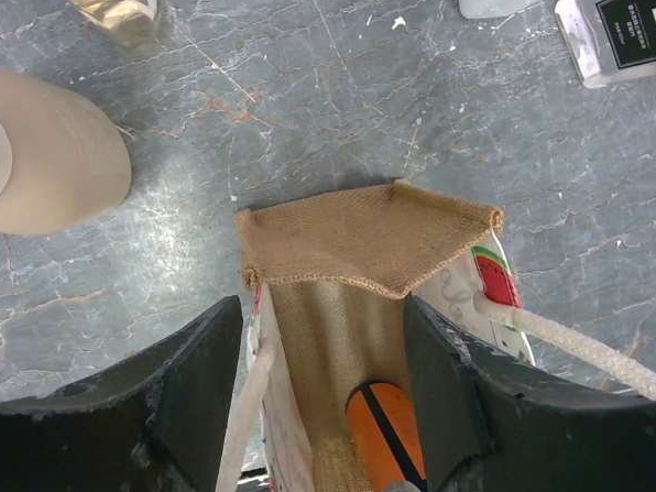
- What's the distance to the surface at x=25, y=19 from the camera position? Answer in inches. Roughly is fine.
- Estimated at 11 in.
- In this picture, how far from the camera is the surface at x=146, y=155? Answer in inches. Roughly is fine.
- Somewhere near 12 in.
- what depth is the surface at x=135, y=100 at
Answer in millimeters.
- Roughly 297 mm.
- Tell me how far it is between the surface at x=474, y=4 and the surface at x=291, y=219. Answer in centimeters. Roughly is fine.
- Straight line: 20 cm.
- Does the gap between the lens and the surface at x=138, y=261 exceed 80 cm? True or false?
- false
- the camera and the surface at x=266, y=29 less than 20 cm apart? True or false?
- false
